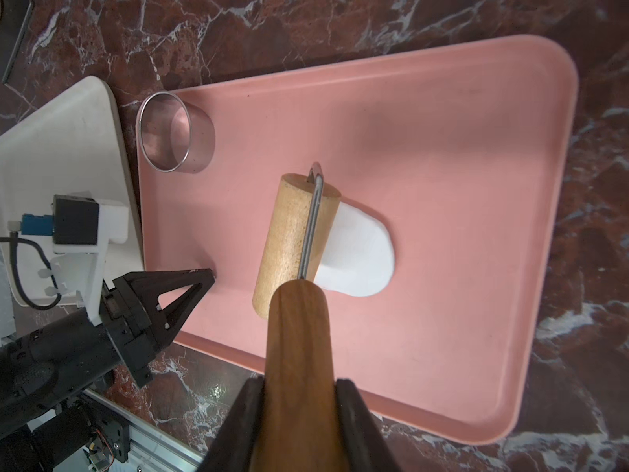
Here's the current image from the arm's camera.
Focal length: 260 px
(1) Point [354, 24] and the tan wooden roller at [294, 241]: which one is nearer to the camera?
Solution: the tan wooden roller at [294, 241]
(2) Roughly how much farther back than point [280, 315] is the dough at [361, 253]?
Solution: 13.2 cm
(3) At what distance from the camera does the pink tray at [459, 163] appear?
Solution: 20.0 cm
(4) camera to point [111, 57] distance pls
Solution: 31.0 cm
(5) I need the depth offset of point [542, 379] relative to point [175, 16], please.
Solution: -6.7 cm
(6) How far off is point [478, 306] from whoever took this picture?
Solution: 20.9 cm
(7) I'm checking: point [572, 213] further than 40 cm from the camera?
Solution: no
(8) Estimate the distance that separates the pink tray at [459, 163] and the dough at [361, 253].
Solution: 9.5 cm
